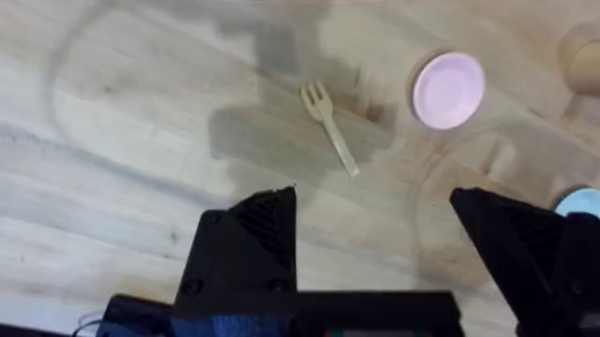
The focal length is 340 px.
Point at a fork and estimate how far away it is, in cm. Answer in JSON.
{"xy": [330, 126], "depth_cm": 35.3}
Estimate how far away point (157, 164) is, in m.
0.33
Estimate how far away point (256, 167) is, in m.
0.35
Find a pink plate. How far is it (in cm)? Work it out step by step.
Pixel: (449, 90)
Endpoints: (431, 127), (462, 53)
Size in pixels = √((462 − 431)² + (127 − 53)²) = 80 px
Actual size ≈ 7.8 cm
Depth = focal length × actual size / size in pixels = 340 × 7.8 / 80 = 33.1 cm
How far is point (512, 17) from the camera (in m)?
0.35
